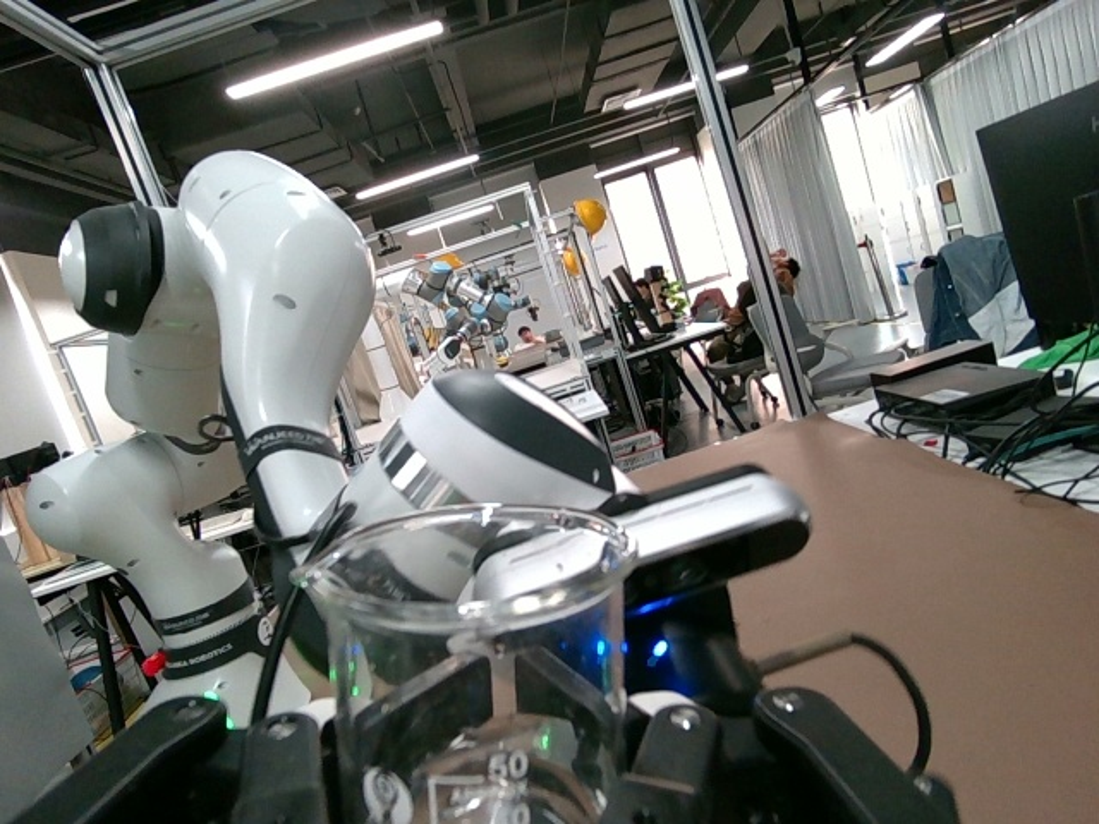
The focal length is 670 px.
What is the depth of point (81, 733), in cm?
155.3
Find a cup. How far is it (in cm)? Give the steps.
Position in the image: (474, 617)
Opposite edges: (330, 664), (620, 664)
Size in pixels = 620 - 330 = 290 px
Physical size ≈ 4.7 cm
Distance from the camera = focal length · physical size / size in pixels = 670 · 4.7 / 290 = 10.9 cm
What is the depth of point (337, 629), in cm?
10.3
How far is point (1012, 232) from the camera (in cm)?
100.5
